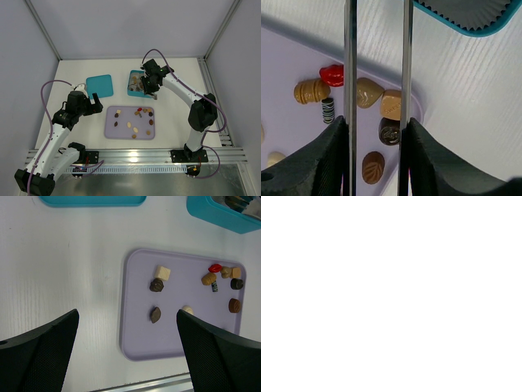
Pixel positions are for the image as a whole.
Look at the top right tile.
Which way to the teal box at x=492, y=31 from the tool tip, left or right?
That's right.

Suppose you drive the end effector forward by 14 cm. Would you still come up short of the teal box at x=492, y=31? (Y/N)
N.

